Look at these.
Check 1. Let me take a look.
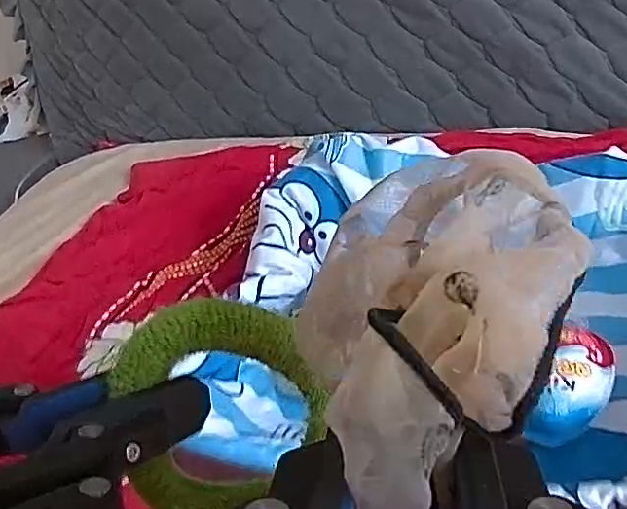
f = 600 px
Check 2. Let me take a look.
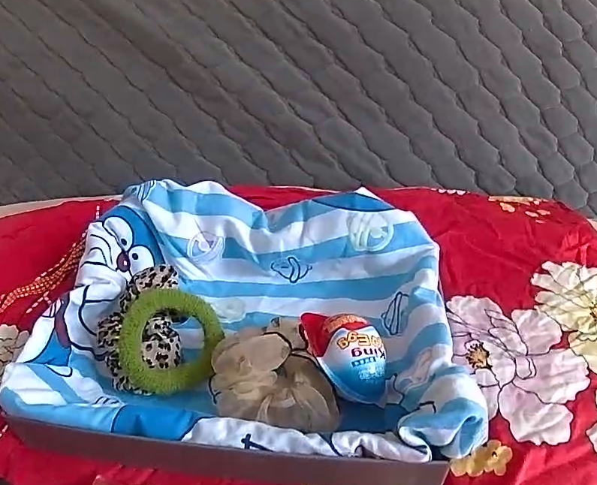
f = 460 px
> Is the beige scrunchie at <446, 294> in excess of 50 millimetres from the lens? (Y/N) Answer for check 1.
Y
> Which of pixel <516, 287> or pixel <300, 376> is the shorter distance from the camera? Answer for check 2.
The closer one is pixel <300, 376>.
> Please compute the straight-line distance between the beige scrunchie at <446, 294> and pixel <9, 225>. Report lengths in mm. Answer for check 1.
About 710 millimetres apart.
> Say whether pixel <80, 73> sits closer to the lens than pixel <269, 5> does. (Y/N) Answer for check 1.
N
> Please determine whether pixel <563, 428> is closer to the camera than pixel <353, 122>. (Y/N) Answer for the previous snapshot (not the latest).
Y
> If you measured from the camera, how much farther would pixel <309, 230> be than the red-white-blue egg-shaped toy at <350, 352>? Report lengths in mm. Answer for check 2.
Just about 110 millimetres.
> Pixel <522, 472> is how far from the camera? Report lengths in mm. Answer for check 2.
231 millimetres.
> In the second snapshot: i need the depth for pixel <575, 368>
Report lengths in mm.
Its depth is about 310 millimetres.
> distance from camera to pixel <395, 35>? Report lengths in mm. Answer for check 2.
It's 583 millimetres away.
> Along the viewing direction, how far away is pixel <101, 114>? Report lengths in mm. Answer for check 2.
Maybe 636 millimetres.
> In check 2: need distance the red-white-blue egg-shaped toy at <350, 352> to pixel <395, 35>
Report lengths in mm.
That's roughly 479 millimetres.
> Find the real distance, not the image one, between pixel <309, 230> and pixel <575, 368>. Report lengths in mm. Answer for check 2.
roughly 247 millimetres
